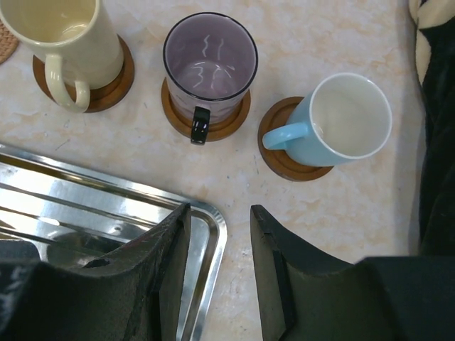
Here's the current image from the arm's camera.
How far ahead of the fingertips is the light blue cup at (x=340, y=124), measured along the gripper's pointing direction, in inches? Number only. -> 6.6
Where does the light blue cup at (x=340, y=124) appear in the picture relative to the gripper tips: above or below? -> above
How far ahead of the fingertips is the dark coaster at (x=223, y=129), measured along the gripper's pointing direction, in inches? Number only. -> 6.9
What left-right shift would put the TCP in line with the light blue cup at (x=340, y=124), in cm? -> right 13.5
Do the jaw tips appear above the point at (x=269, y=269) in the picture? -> yes
